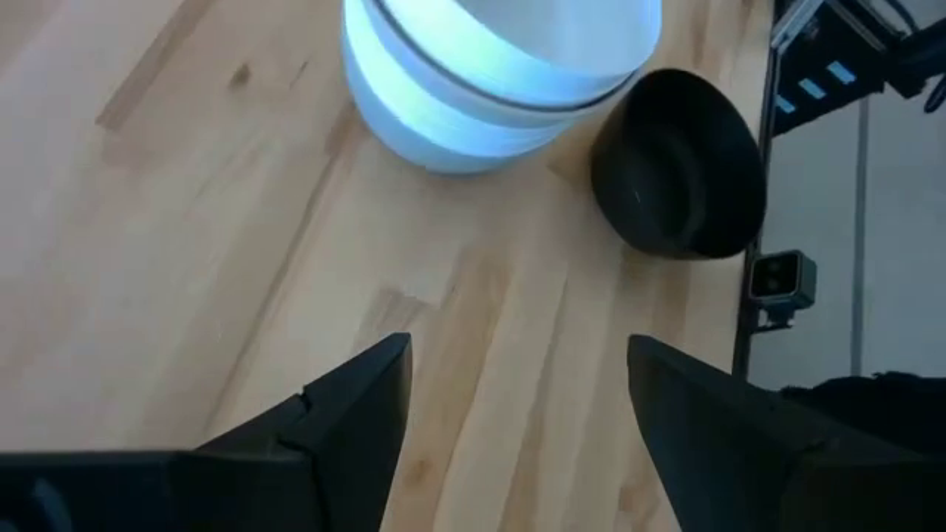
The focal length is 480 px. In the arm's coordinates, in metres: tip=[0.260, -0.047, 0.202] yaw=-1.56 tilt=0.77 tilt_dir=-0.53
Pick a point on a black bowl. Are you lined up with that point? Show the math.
Black bowl: pixel (680, 163)
Going straight down, the gripper lands at: (339, 394)
Error right in the picture: about 0.297 m
Error up in the picture: about 0.219 m
Picture right, in the arm's axes = (cos(yaw), sin(yaw)) = (cos(-1.56), sin(-1.56)) = (0.011, -1.000)
Picture up, in the arm's axes = (-sin(yaw), cos(yaw)) = (1.000, 0.011)
Move = error right * picture right + error up * picture up = 0.297 * (0.011, -1.000) + 0.219 * (1.000, 0.011) = (0.222, -0.295) m
Goal = tip + move = (0.260, -0.047) + (0.222, -0.295) = (0.482, -0.342) m
Distance to move = sqrt(0.222^2 + (-0.295)^2) = 0.369 m
Lined up (within 0.02 m)? 0.369 >= 0.02, so no
